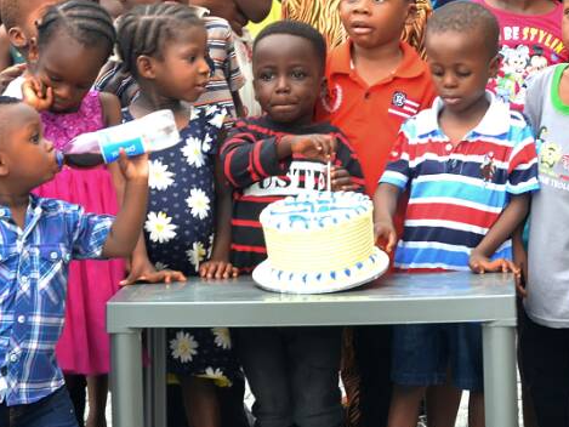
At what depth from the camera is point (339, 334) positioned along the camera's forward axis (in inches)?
190

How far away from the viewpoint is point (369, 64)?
499 cm

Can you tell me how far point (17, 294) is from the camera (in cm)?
424

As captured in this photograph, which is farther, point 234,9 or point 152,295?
point 234,9

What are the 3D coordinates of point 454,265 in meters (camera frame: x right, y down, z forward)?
(0.48, 0.14, 4.73)

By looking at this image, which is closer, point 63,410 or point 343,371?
point 63,410

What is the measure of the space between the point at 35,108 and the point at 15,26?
518 mm

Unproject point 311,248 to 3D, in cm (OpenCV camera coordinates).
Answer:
(7, 9, 431)

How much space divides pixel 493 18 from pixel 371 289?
879 mm

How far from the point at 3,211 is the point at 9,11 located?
0.90 meters

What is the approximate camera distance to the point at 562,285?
4.75 m

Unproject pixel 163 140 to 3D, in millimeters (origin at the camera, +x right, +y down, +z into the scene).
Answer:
(-315, -190, 4372)

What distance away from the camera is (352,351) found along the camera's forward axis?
5203 millimetres

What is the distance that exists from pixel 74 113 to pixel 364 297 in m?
1.06

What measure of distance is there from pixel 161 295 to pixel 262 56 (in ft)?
2.59

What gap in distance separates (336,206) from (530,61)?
1053 mm

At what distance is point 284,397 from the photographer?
482 cm

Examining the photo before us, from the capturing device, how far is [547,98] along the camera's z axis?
191 inches

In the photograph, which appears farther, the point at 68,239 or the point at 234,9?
the point at 234,9

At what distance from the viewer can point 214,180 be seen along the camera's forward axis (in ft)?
16.0

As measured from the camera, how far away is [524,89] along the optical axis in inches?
198
